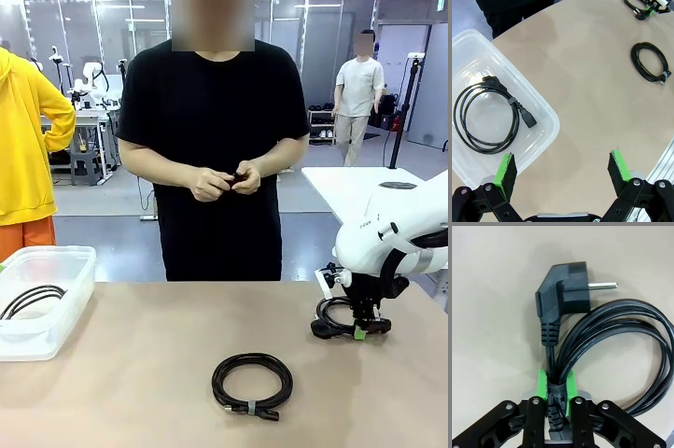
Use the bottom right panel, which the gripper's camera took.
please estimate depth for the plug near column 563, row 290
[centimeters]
around 11.2 centimeters
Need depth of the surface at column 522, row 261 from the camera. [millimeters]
around 120 millimeters
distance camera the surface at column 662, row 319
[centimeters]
around 13.4 centimeters
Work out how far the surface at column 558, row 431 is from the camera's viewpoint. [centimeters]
around 13.8 centimeters
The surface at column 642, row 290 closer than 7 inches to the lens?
yes
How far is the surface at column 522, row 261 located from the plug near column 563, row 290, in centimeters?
around 4.3 centimeters
